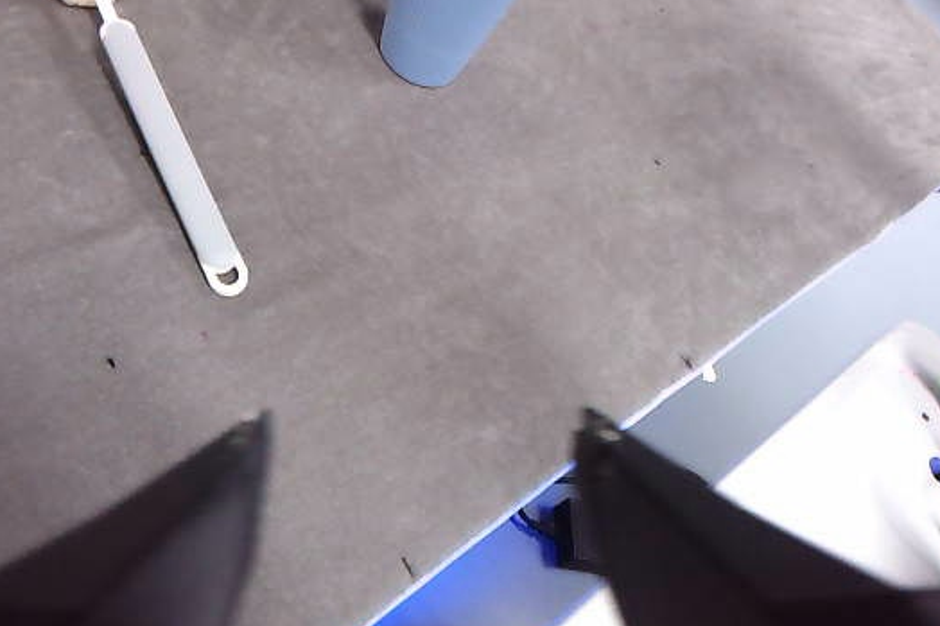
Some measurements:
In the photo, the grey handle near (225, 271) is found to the left of the gripper.
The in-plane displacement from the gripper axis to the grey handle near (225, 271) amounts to 0.097 metres to the left and 0.067 metres down.
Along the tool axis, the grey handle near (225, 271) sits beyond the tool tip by 0.259 metres.
